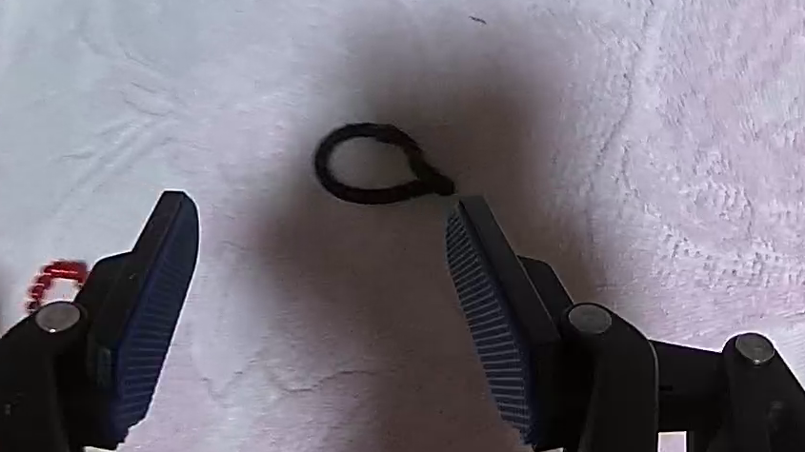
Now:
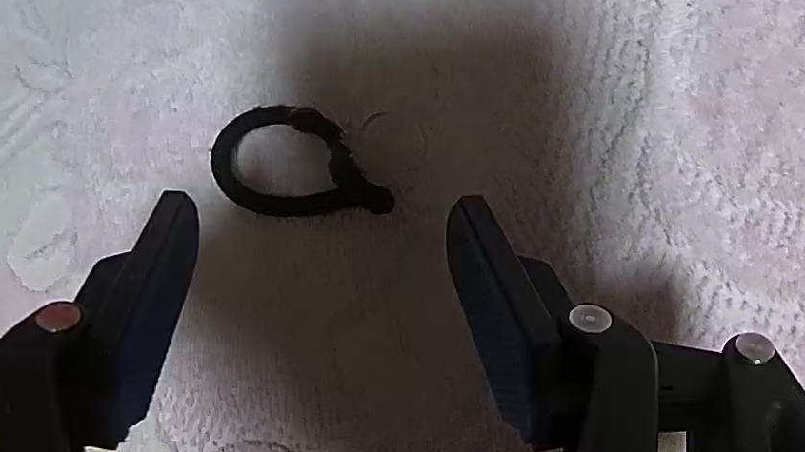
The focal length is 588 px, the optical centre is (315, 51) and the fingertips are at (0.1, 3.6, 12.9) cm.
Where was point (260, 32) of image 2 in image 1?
[349, 69]
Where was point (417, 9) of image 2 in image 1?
[471, 52]
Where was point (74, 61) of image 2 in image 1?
[185, 88]
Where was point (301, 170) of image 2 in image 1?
[384, 169]
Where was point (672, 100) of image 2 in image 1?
[646, 115]
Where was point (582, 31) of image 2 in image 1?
[585, 68]
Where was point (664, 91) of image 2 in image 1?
[641, 109]
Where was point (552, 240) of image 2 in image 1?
[561, 213]
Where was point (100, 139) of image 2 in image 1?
[214, 151]
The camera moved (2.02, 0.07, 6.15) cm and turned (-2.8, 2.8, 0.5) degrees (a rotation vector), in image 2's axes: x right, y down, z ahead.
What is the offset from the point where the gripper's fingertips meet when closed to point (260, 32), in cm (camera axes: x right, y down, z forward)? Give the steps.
In image 1: (349, 69)
Lens distortion: small
Corrected for the turn = (349, 69) rotated by (2.8, -2.8, -0.5) degrees = (320, 40)
Disparity in x = 320 − 260 = 60 px
Pixels from centre = 320 − 315 = 5 px
Depth = (focal length × move right − pixels from centre × move ahead) / disparity = (588 × 2.02 − 5 × 6.15) / 60 = (1187.76 − 30.75) / 60 = 1157.01 / 60 = 19.3 cm
Right of the camera = (x − centre x) × depth / focal length = (260 − 315) × 19.3 / 588 = -1.8 cm
Down from the camera = (y − centre y) × depth / focal length = (32 − 51) × 19.3 / 588 = -0.6 cm
From the fingertips = (right, down, depth) − fingertips = (-1.8, -0.6, 19.3) − (0.1, 3.6, 12.9) = (-1.9, -4.2, 6.4) cm
If I closed now, would that point be between the fingertips? no
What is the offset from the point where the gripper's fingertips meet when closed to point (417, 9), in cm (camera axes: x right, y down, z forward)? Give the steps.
In image 1: (471, 52)
Lens distortion: too large to triangulate
Estimated depth ≈ 16.0 cm
Right of the camera = (x − centre x) × depth / focal length = (417 − 315) × 16.0 / 588 = 2.8 cm
Down from the camera = (y − centre y) × depth / focal length = (9 − 51) × 16.0 / 588 = -1.1 cm
From the fingertips = (right, down, depth) − fingertips = (2.8, -1.1, 16.0) − (0.1, 3.6, 12.9) = (2.7, -4.7, 3.1) cm
If I closed now, would that point be between the fingertips? no
